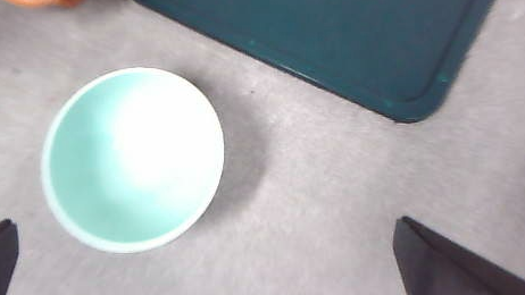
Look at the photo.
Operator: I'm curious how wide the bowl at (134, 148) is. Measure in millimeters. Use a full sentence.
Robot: The bowl at (134, 148) measures 119 millimeters across.
